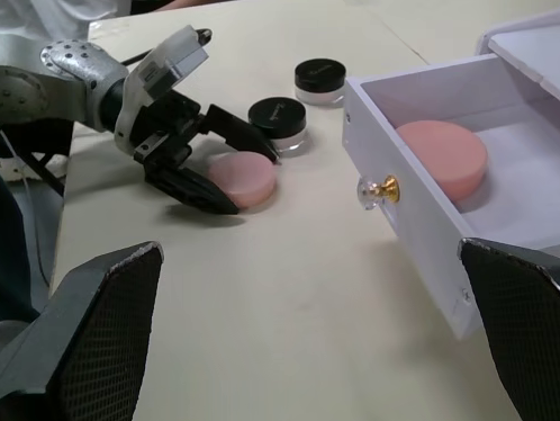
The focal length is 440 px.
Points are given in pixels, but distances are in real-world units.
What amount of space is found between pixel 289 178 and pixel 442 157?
0.517ft

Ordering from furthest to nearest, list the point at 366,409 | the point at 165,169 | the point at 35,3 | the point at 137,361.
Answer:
the point at 35,3, the point at 165,169, the point at 366,409, the point at 137,361

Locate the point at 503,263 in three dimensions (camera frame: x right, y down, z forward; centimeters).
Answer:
(4.3, 1.0, 8.5)

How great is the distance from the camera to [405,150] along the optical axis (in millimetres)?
202

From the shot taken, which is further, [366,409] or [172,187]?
[172,187]

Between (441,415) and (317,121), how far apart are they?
28.1cm

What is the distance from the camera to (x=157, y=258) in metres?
0.099

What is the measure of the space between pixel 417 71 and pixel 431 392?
17.6 centimetres

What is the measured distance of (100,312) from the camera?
6.6 cm

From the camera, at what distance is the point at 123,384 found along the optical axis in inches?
2.93

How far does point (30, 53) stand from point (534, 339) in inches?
14.78

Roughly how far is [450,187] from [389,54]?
34.7cm

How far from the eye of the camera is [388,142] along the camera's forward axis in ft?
0.696

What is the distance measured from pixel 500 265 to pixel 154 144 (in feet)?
0.919

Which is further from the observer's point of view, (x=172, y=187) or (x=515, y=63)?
(x=172, y=187)

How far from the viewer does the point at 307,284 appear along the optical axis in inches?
11.35

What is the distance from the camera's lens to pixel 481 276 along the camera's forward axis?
0.094 meters

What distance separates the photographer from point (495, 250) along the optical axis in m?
0.089

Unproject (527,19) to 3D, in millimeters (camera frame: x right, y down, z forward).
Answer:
(149, -115, 267)

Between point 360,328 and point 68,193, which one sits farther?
point 68,193

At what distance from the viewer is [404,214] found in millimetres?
206

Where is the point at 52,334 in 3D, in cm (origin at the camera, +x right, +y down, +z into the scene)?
(-3.2, 1.7, 6.0)

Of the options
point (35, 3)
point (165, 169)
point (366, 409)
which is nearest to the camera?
point (366, 409)
